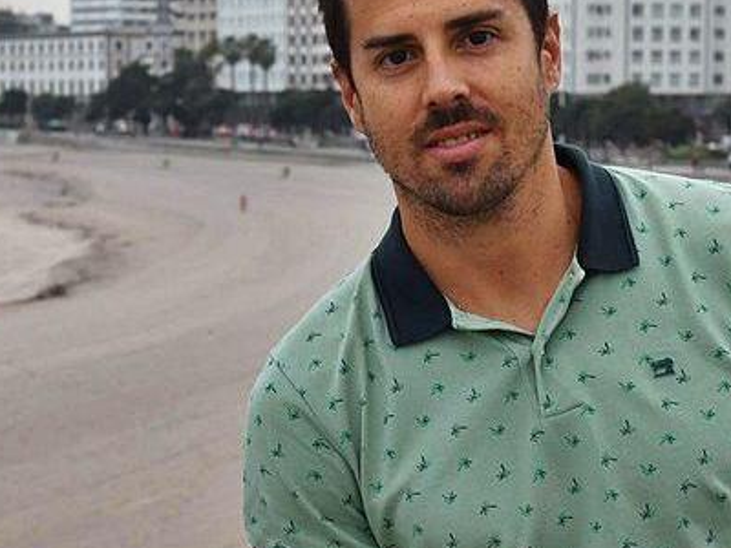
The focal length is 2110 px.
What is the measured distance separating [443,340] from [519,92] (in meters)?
0.26

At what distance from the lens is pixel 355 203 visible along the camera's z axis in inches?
2935

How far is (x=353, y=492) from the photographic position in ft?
6.63

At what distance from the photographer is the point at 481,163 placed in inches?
80.3

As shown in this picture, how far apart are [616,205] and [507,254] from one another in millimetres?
128

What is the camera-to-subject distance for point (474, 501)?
1958mm

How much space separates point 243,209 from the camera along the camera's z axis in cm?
7090

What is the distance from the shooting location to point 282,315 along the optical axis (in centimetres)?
3793

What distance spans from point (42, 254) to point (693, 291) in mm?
53650

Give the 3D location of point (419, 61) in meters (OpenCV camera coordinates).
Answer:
(0.05, -0.21, 2.06)

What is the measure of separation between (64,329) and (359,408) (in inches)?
1356

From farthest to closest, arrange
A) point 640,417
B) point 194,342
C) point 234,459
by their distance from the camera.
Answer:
1. point 194,342
2. point 234,459
3. point 640,417

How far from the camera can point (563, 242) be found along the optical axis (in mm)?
2095

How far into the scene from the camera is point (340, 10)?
212cm

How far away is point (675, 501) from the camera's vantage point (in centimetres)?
197

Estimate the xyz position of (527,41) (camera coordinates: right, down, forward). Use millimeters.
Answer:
(159, -229, 2100)

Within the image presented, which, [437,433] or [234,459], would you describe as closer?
[437,433]

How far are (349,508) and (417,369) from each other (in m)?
0.15

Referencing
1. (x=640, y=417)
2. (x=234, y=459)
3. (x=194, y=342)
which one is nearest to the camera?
(x=640, y=417)

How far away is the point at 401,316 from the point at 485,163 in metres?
0.17

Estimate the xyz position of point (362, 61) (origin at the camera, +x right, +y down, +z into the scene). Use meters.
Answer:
(0.00, -0.21, 2.09)

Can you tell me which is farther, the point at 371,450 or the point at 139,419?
the point at 139,419

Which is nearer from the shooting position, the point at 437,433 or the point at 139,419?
the point at 437,433
